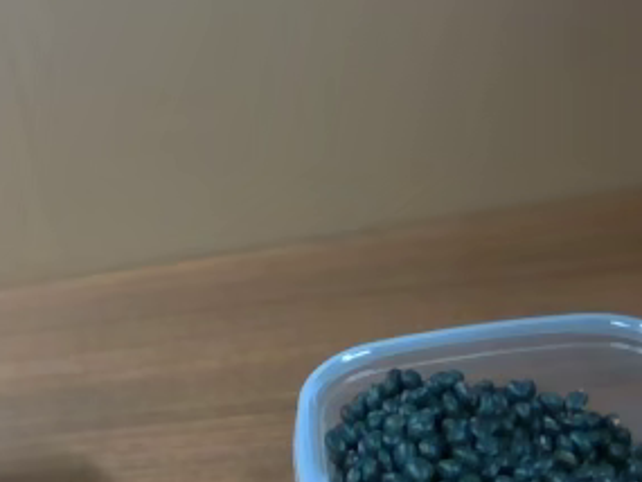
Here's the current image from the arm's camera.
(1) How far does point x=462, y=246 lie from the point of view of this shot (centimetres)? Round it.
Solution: Maybe 58 cm.
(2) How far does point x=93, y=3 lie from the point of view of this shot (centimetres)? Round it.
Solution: Maybe 55 cm.
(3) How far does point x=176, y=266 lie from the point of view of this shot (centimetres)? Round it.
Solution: Maybe 62 cm.
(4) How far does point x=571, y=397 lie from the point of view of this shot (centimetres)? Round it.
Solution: Maybe 32 cm.
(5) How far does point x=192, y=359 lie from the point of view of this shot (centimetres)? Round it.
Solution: Maybe 48 cm.
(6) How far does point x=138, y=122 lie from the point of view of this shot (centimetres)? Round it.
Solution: Maybe 59 cm.
